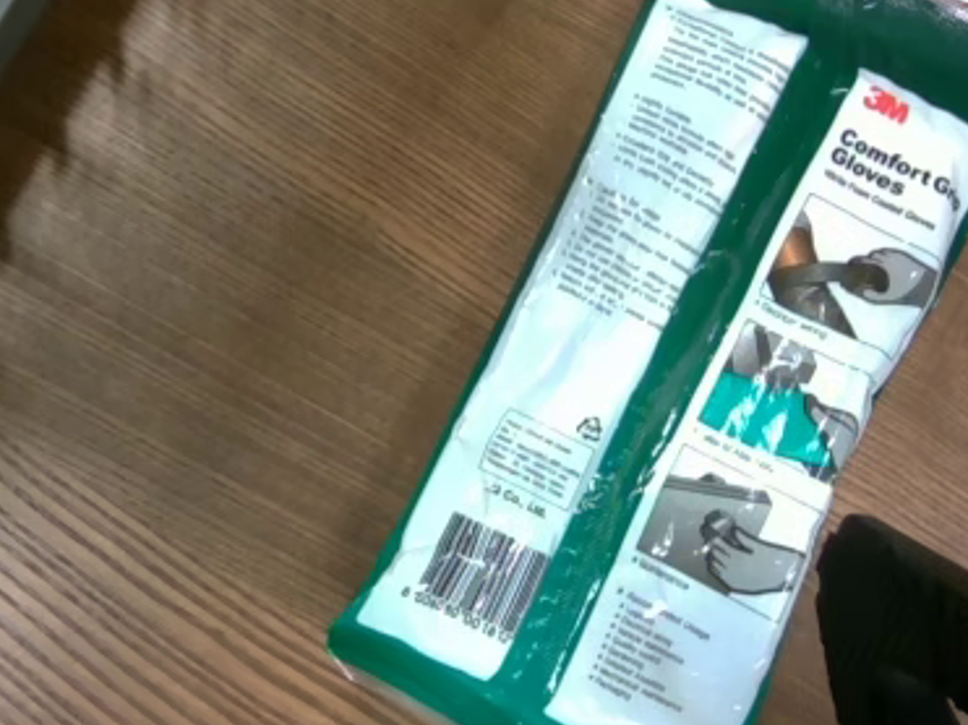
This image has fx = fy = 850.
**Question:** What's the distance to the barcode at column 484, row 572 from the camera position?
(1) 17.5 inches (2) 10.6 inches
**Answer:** 2

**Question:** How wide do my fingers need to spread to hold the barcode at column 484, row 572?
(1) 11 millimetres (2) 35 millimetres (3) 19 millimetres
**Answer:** 2

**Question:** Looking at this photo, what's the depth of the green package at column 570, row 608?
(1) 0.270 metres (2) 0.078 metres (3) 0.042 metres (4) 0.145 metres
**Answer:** 1

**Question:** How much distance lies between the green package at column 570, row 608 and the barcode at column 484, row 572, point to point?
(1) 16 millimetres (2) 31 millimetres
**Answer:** 2

